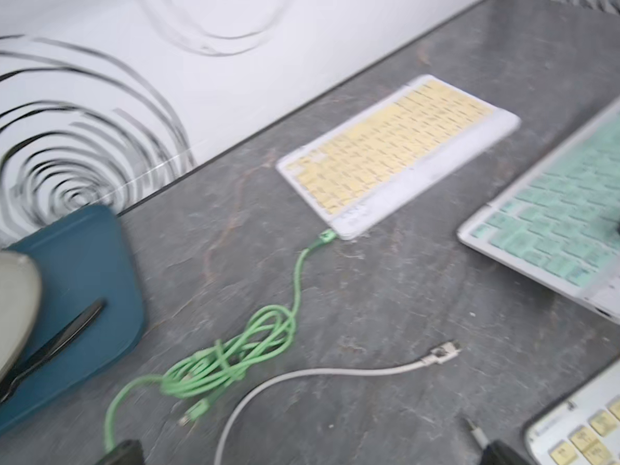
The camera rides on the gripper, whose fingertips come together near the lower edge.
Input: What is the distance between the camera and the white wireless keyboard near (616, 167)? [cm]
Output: Approx. 27.0 cm
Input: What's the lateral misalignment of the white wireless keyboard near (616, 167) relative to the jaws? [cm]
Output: 23.5 cm to the right
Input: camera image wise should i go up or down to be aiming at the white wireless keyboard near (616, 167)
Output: Up
